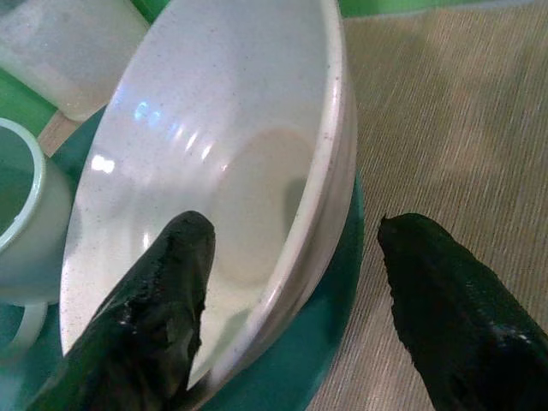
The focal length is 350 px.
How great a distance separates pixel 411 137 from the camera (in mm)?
171

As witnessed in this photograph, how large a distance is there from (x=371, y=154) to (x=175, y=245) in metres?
0.12

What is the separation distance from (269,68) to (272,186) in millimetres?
53

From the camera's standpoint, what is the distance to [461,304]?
0.209 ft

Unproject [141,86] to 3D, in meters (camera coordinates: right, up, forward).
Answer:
(-0.072, 0.063, 0.188)

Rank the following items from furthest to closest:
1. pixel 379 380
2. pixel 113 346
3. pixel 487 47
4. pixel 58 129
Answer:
1. pixel 58 129
2. pixel 487 47
3. pixel 379 380
4. pixel 113 346

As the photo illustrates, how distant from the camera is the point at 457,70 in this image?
0.18m

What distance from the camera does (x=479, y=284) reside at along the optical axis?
0.07 meters

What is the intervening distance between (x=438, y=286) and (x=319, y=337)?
0.06 m

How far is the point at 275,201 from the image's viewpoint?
159mm

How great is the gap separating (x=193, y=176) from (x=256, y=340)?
133 mm

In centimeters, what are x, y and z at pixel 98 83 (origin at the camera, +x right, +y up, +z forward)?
(-14.1, 9.4, 27.6)

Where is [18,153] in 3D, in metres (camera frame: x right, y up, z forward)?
(-0.148, 0.028, 0.199)

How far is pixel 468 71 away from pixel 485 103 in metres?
0.02

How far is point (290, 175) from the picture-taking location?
0.16 metres

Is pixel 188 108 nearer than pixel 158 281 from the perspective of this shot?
No

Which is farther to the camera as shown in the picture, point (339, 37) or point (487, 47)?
point (487, 47)

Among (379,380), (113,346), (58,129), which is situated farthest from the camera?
(58,129)

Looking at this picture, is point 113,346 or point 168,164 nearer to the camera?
point 113,346

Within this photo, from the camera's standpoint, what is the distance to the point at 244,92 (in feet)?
0.57

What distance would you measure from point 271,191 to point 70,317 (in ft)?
0.36

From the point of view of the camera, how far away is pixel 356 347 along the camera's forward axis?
13.5cm

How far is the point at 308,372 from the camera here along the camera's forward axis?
0.380ft
